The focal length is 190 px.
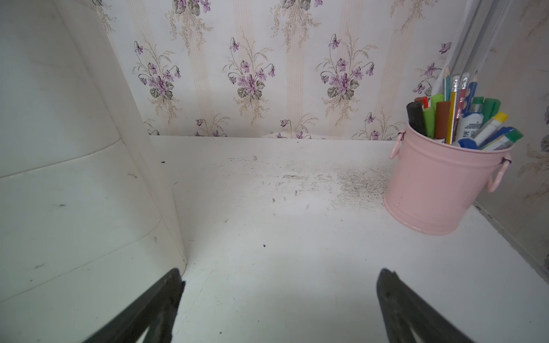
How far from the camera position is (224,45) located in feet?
1.471

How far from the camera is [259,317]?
18.1 cm

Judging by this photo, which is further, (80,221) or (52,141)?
(80,221)

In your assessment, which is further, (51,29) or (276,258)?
(276,258)

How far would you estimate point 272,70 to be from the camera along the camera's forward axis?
0.463 m

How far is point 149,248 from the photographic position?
0.172m

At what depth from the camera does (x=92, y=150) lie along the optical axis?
0.123 metres

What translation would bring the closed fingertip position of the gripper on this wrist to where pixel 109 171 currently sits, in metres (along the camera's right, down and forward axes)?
(-0.116, -0.050, 0.038)

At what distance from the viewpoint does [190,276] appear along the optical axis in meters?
0.214

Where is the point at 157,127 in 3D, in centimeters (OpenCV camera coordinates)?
(-34.6, -11.5, 56.1)

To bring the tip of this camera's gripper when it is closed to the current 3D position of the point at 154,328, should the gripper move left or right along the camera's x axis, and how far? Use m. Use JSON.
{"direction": "left", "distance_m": 0.053}

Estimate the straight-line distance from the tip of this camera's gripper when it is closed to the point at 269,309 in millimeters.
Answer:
118

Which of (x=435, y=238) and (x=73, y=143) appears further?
(x=435, y=238)

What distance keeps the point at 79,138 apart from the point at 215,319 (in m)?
0.174

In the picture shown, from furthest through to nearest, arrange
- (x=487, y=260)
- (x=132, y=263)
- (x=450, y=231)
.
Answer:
(x=450, y=231) → (x=487, y=260) → (x=132, y=263)

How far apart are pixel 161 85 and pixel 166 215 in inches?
17.36

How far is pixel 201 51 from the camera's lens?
1.504 ft

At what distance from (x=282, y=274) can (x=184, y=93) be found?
487mm

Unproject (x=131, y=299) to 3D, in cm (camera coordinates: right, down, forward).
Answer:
(-13.8, 11.4, 18.3)

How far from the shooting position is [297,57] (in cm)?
44.6

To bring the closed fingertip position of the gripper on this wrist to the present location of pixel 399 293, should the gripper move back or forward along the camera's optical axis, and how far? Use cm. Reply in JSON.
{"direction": "back", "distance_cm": 2.0}

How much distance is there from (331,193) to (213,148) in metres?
0.280

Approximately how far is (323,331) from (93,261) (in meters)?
0.197

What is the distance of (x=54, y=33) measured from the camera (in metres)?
0.101

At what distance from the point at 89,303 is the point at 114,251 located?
54 mm

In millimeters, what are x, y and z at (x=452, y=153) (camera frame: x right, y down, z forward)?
(185, -17, 202)

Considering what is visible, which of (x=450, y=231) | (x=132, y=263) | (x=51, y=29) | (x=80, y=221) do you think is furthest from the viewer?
(x=450, y=231)
